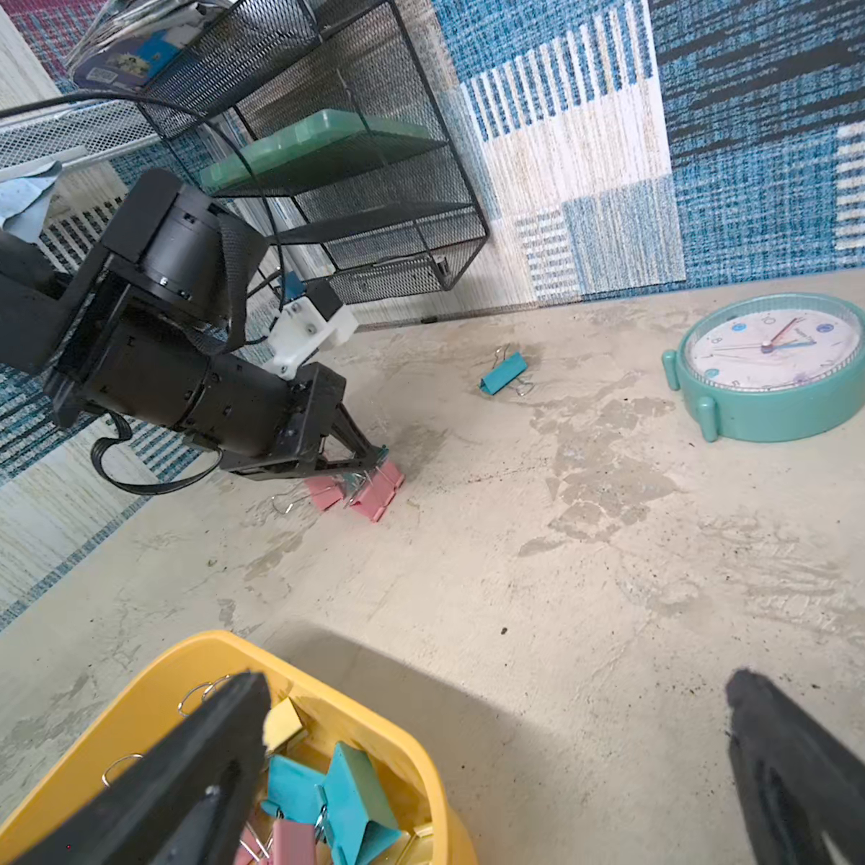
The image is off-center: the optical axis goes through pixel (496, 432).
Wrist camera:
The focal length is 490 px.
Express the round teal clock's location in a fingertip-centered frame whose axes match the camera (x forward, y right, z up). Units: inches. 9.6, 7.6, 3.6
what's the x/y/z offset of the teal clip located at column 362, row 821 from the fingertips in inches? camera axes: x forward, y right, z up 4.8, -2.4, -4.5
